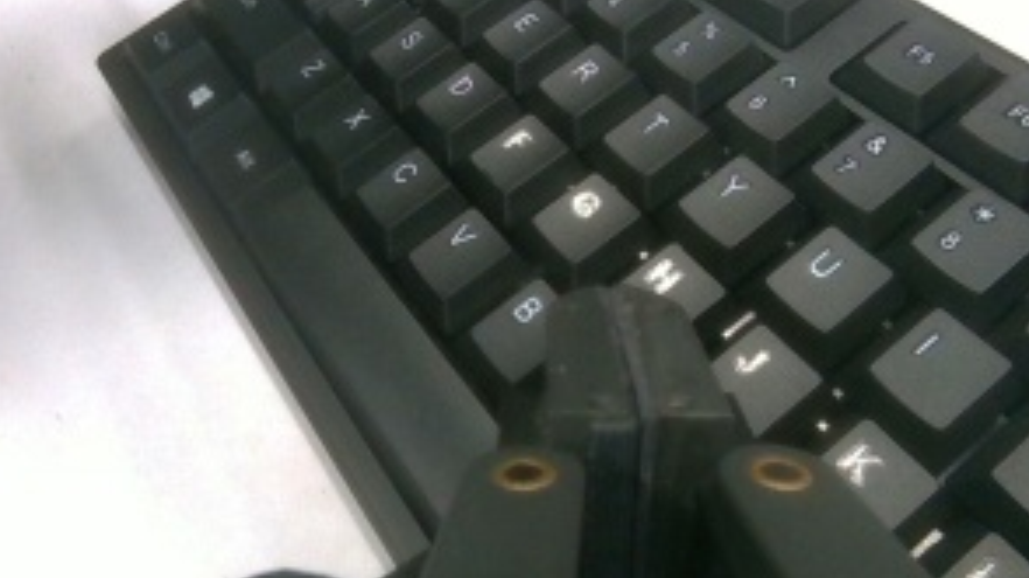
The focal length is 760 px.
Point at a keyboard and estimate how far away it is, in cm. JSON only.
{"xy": [530, 89], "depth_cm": 14.3}
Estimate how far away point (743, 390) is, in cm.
10.4
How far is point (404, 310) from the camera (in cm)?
12.4
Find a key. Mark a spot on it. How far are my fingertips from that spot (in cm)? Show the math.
Where the fingertips would meet: at (601, 342), depth ~ 11.2 cm
Key: at (834, 292), depth ~ 10.8 cm
Forward = object depth - fingertip depth = 10.8 - 11.2 = -0.4 cm
Right of the fingertips ~ 3.3 cm
Down from the fingertips ~ -0.7 cm
Distance = sqrt(forward**2 + right**2 + down**2) = sqrt((-0.4)**2 + 3.3**2 + (-0.7)**2) = 3.4 cm
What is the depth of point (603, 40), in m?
0.15
